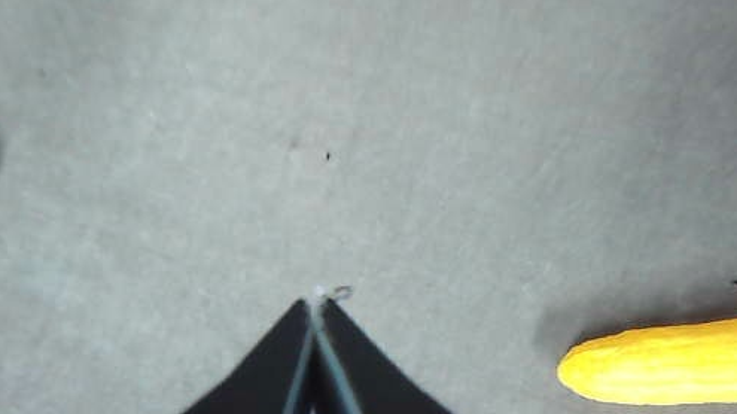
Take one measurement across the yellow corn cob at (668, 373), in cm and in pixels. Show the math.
True size ≈ 4.0 cm
Edge pixels: (668, 326), (669, 405)
Size in pixels = sqrt((669 - 668)^2 + (405 - 326)^2) = 79 px
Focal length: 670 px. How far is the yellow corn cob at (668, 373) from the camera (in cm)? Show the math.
Distance = focal length * true size / size in pixels = 670 * 4.0 / 79 = 33.9 cm
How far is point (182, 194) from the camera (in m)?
0.446
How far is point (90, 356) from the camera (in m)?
0.440
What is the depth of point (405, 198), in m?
0.422
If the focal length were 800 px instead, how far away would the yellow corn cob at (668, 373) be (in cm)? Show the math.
Distance = focal length * true size / size in pixels = 800 * 4.0 / 79 = 40.5 cm
